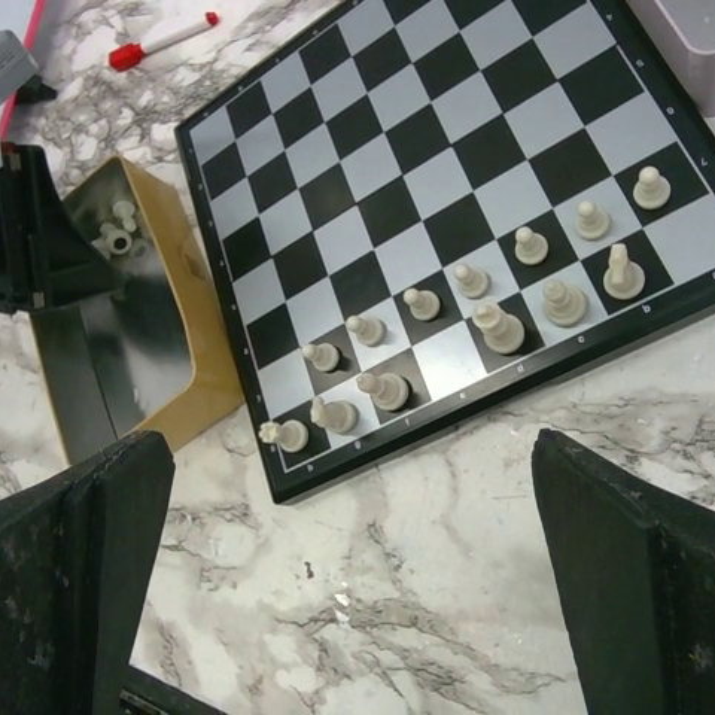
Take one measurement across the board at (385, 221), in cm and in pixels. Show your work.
Actual size ≈ 27.9 cm
Edge pixels: (219, 297), (679, 89)
Size in the image = sqrt((679 - 219)^2 + (297 - 89)^2) = 505 px
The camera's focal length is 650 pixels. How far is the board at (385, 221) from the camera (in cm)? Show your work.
Depth = focal length * actual size / size in the image = 650 * 27.9 / 505 = 35.9 cm
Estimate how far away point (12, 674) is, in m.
0.084
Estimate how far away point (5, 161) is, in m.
0.361
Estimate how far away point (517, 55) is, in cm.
34.8
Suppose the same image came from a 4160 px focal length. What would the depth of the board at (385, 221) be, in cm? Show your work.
Depth = focal length * actual size / size in the image = 4160 * 27.9 / 505 = 229.8 cm
